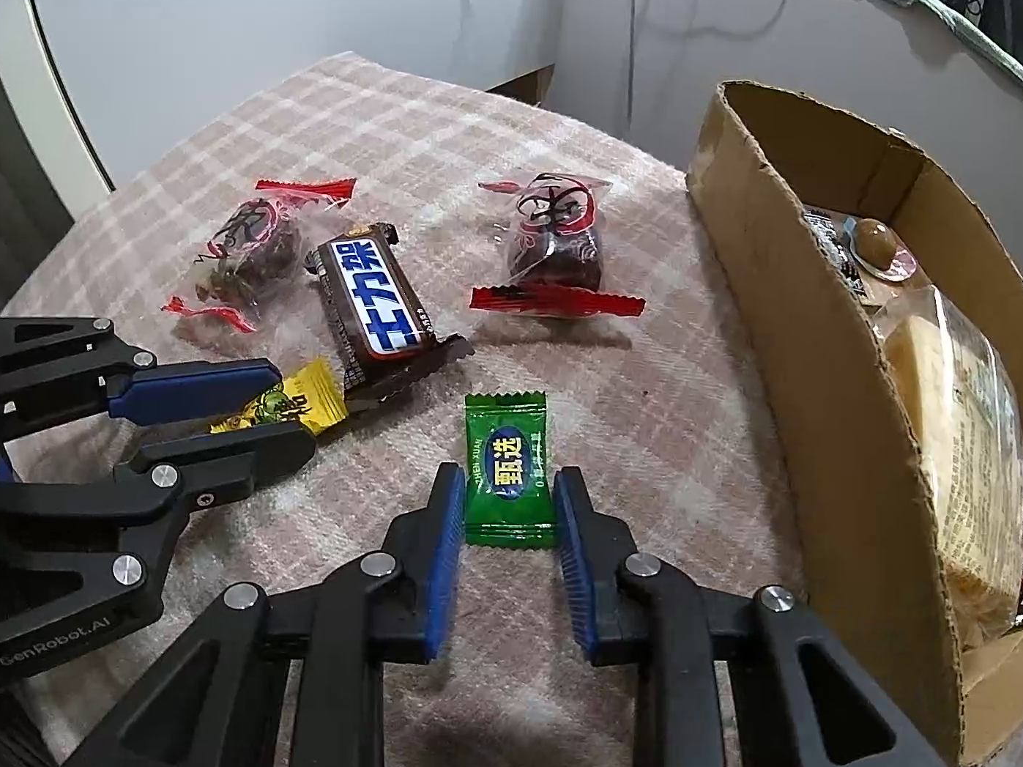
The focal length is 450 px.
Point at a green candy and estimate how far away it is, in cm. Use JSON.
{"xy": [510, 469], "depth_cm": 12.3}
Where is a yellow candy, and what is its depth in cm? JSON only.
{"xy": [288, 404], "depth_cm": 13.0}
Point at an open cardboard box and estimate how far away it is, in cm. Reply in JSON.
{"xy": [794, 311], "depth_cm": 11.2}
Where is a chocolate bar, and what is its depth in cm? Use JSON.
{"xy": [373, 297], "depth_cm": 13.7}
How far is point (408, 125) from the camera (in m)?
0.230
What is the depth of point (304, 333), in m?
0.153
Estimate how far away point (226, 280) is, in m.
0.141
